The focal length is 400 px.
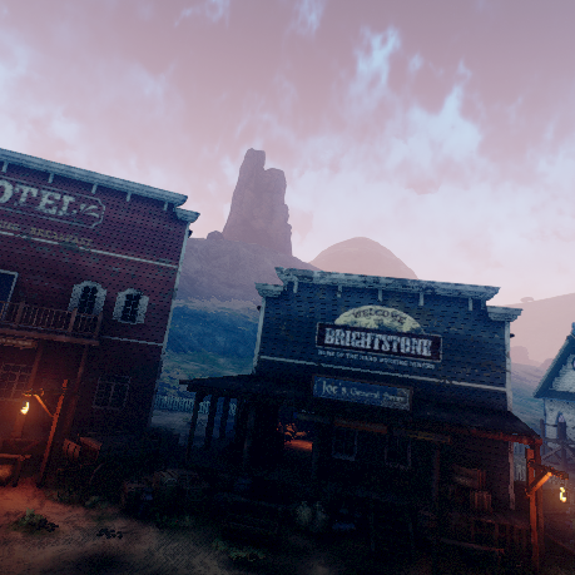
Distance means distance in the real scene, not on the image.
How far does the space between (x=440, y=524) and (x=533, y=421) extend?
129 feet

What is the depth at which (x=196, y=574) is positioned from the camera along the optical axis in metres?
9.89

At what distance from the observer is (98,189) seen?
19817 millimetres

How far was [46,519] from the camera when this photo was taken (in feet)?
37.5

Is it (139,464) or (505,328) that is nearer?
(139,464)

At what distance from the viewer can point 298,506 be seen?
45.2 feet

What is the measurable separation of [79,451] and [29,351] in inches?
290

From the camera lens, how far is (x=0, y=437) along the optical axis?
48.9 feet

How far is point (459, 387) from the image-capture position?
1628 cm

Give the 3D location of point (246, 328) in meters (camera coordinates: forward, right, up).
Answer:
(61.30, -6.32, -6.02)

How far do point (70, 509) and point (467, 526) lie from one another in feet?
40.2

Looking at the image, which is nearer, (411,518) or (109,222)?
(411,518)

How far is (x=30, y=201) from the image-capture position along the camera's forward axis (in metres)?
18.6

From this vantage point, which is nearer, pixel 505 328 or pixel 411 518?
pixel 411 518

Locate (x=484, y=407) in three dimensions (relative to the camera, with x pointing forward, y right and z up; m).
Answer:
(16.04, 7.46, -4.49)

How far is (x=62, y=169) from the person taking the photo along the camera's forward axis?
62.5 ft

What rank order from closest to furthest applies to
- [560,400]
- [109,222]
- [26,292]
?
1. [26,292]
2. [109,222]
3. [560,400]

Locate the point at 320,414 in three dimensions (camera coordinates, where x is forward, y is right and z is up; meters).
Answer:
(14.98, 1.15, -4.48)

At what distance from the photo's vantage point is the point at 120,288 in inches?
777

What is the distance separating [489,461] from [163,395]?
93.7ft

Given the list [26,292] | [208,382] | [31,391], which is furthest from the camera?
[26,292]

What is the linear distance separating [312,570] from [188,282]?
220 ft

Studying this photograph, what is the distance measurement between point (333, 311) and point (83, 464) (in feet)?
34.8
